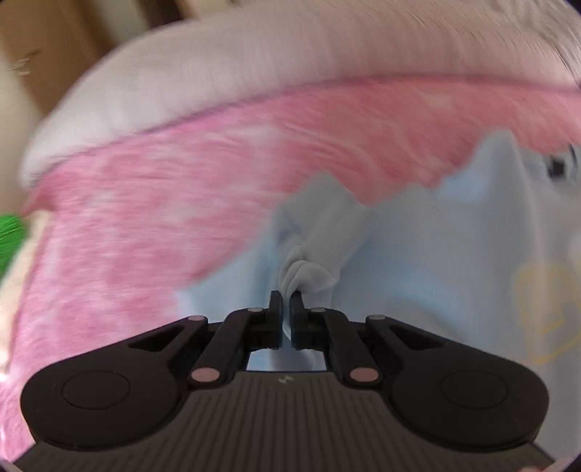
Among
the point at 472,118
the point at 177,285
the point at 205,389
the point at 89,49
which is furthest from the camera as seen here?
the point at 89,49

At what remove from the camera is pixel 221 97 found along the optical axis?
366 mm

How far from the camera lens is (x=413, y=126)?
29.6 centimetres

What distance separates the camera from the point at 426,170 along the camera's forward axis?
25.6 centimetres

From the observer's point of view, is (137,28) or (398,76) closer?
(398,76)

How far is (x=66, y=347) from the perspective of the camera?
0.686ft

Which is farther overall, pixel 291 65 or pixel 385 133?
pixel 291 65

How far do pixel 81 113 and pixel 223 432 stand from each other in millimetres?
554

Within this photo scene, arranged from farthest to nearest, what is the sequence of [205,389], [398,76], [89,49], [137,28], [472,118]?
[137,28]
[89,49]
[398,76]
[472,118]
[205,389]

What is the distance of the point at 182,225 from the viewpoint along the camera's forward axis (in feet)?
0.913

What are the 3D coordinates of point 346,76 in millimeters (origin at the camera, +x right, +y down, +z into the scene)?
(89, -236, 349)

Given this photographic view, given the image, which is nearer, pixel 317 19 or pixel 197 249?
pixel 197 249

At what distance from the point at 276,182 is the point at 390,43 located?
0.918 ft

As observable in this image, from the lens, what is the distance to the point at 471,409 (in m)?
0.043

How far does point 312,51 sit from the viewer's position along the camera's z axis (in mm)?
326

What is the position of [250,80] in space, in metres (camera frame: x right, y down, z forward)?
(-0.052, -0.227, 0.349)

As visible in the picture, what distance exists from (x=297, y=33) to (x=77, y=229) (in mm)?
434

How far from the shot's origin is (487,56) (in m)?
0.283

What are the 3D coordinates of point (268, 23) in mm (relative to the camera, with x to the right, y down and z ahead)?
(-30, -355, 354)

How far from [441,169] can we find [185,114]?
371 millimetres

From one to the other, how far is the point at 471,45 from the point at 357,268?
422 millimetres

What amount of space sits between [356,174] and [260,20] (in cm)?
35.9

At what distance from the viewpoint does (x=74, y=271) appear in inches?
10.65
